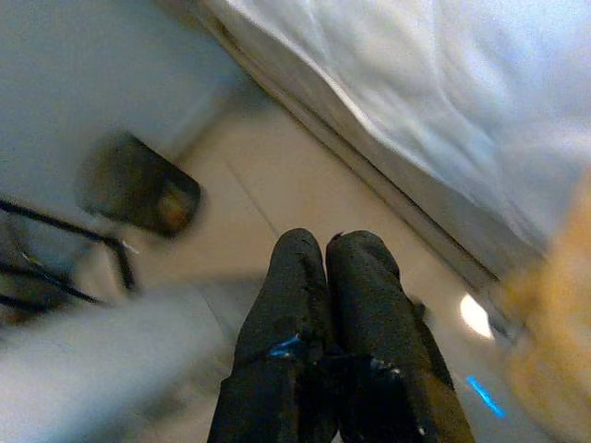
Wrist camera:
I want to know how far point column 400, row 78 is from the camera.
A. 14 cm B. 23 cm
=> B
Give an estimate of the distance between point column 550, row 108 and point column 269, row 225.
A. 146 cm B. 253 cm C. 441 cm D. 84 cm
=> D
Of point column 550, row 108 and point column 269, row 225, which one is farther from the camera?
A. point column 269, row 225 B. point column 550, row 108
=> A
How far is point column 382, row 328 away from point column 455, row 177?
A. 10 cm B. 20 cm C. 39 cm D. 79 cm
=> B
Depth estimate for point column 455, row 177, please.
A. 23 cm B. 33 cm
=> A
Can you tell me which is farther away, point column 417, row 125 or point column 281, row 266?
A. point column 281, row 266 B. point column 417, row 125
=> B
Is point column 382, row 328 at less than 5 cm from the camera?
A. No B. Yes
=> A
